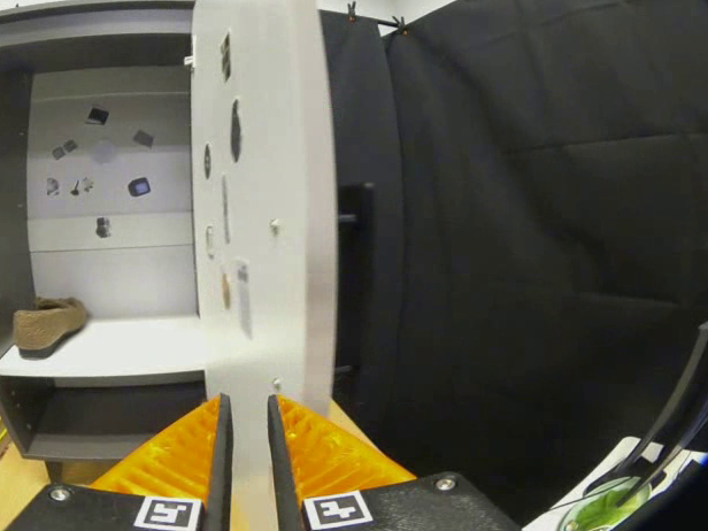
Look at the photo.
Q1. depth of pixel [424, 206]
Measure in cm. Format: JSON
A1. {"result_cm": 111.4}

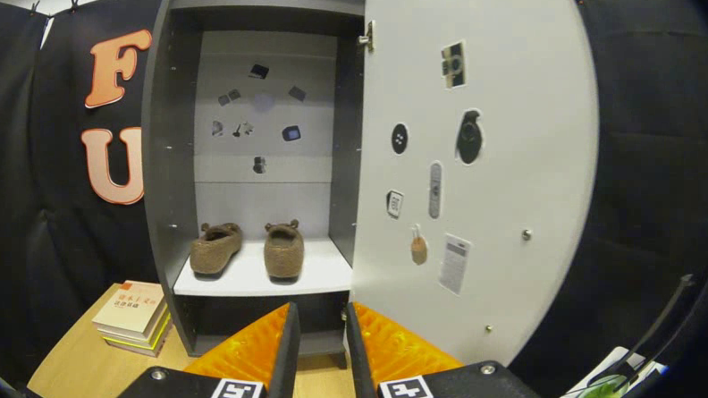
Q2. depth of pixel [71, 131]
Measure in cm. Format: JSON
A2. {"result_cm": 61.8}

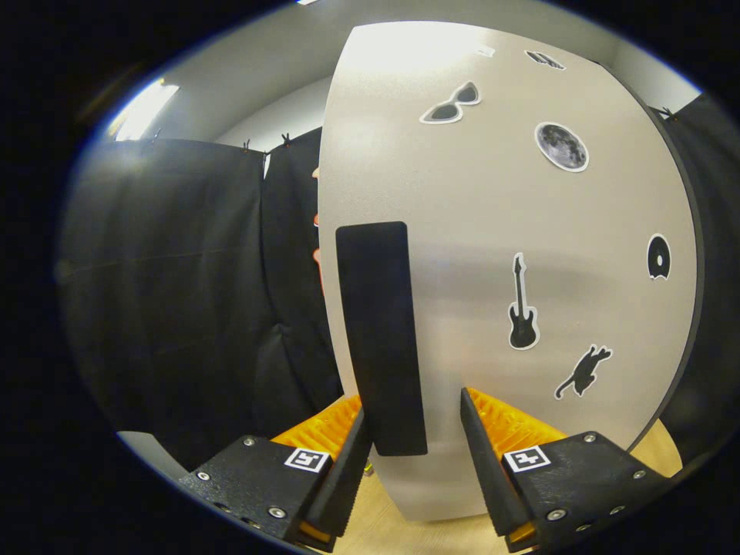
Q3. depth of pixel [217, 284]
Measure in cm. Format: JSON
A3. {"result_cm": 88.2}

